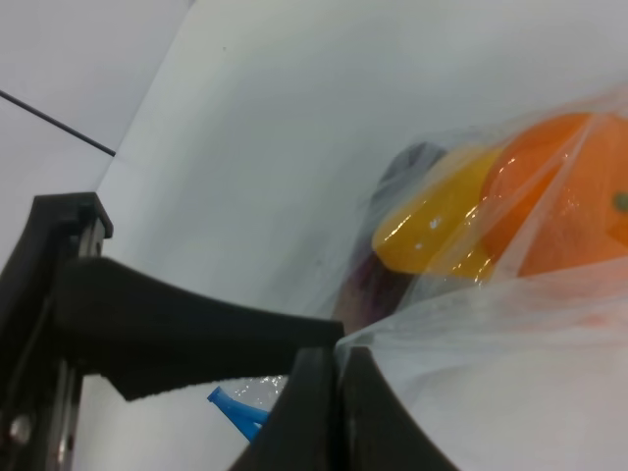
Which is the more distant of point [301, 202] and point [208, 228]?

point [208, 228]

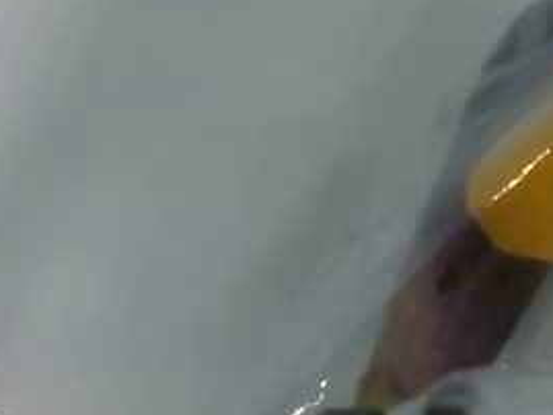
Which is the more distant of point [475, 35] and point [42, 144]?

point [42, 144]

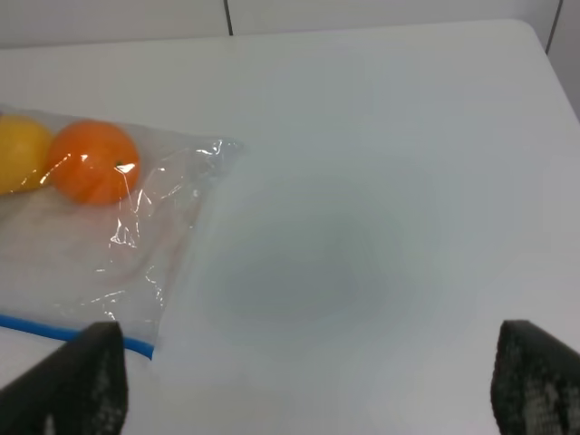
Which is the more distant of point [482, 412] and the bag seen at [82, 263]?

bag seen at [82, 263]

